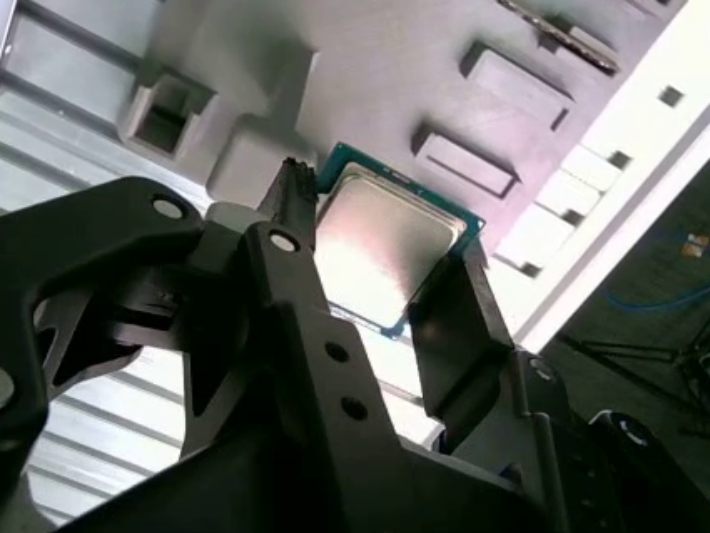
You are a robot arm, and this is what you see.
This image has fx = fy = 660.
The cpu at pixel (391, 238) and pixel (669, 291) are 1.42 m apart.
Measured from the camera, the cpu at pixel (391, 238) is 0.15 m away.
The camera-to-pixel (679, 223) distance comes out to 1.34 m.
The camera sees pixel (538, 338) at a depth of 0.43 m.
